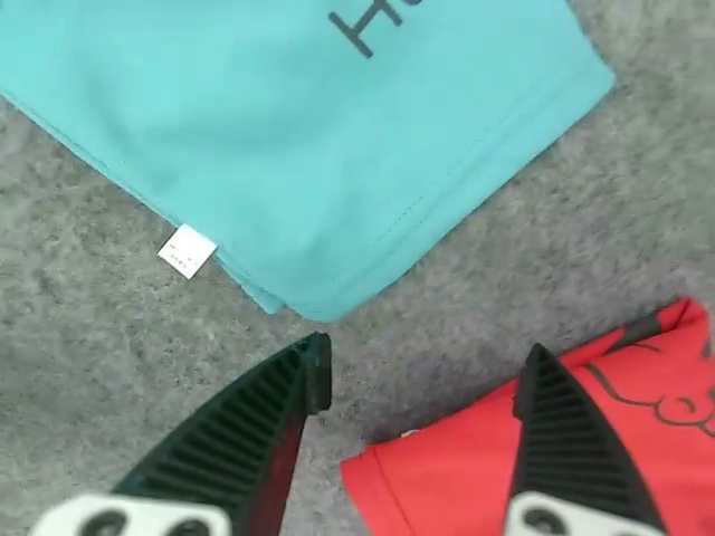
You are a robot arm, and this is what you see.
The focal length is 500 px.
Estimate the distance from the camera to the surface at (474, 283).
Answer: About 21 cm.
Relative to the surface at (335, 147), how far back does the surface at (678, 379) sit?
Answer: About 3 cm.
From where this photo was taken, how far away is the surface at (310, 325)?
Answer: About 21 cm.
distance camera the surface at (174, 299)
Answer: About 20 cm.
Estimate the camera's range to the surface at (493, 214).
Answer: About 20 cm.
Distance, the surface at (335, 147) to the surface at (493, 214)?
Answer: About 7 cm.
So how far away from us is the surface at (627, 30) in this picture?
Answer: About 18 cm.
